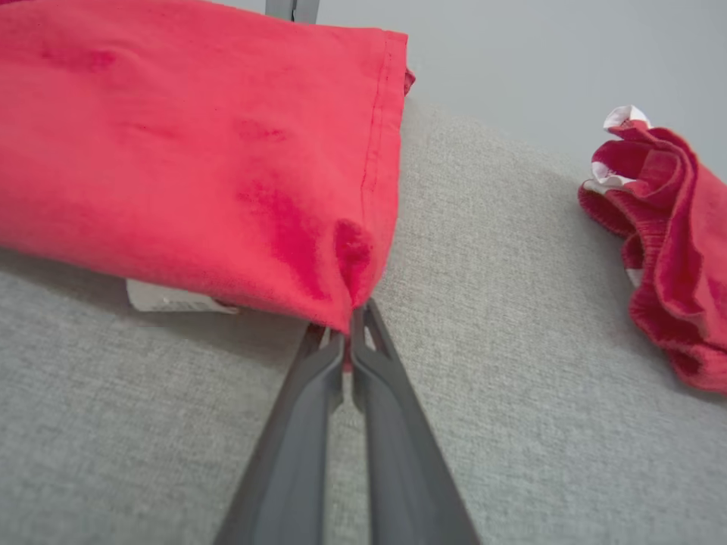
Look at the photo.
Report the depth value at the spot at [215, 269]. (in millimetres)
Approximately 109 millimetres
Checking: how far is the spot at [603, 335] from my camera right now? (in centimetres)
Approximately 17 centimetres
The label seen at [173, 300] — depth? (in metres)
Approximately 0.11 metres
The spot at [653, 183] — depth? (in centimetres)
Approximately 19 centimetres
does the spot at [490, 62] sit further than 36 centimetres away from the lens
Yes
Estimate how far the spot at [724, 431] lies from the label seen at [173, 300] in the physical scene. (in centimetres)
Approximately 23 centimetres
